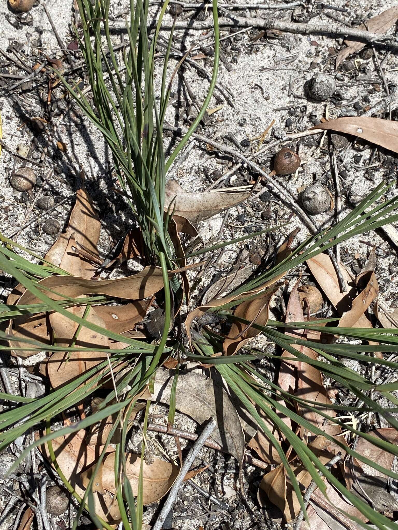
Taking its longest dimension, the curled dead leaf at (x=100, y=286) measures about 92 mm.
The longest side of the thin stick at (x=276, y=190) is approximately 187 mm.
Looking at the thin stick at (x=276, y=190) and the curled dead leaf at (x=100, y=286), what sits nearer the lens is the curled dead leaf.
